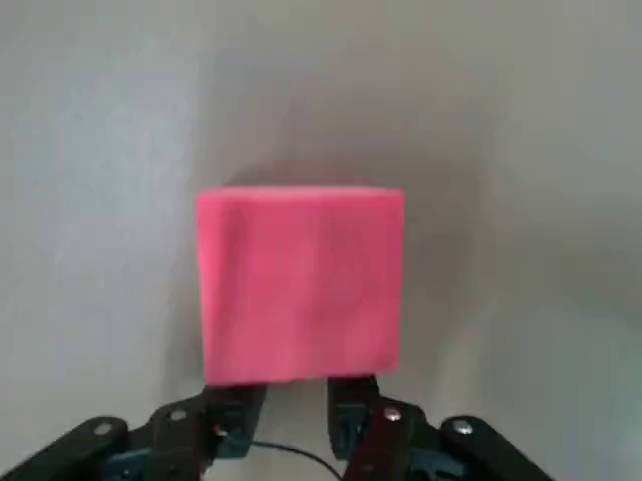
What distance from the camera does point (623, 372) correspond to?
220mm

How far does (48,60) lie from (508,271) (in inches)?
8.66

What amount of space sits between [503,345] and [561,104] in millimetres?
124

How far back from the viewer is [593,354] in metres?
0.215

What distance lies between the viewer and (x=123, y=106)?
0.153 meters

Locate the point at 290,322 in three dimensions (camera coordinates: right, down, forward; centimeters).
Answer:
(-1.0, 2.3, 11.7)

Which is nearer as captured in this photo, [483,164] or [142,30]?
[142,30]

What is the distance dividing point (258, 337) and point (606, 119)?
0.199 meters

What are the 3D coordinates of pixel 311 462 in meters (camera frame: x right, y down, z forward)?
(-0.006, 0.109, 0.193)

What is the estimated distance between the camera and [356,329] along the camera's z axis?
12.1 cm

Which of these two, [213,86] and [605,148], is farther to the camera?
[605,148]

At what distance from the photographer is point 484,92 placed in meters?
0.178

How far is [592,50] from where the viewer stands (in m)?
0.184

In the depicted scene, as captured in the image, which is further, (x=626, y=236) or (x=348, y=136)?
(x=626, y=236)

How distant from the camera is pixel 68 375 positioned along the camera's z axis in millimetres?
165

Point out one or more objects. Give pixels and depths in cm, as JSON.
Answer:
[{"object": "red cube", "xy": [301, 285], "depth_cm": 11.5}]

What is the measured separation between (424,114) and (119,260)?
0.147m

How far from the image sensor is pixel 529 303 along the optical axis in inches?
7.92
